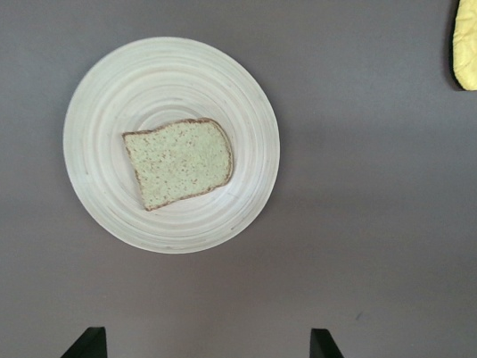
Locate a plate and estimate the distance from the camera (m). 102,108, 0.477 m
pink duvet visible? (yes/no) No
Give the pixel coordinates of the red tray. No red tray in this image
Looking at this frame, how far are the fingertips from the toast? Roughly 0.376 m
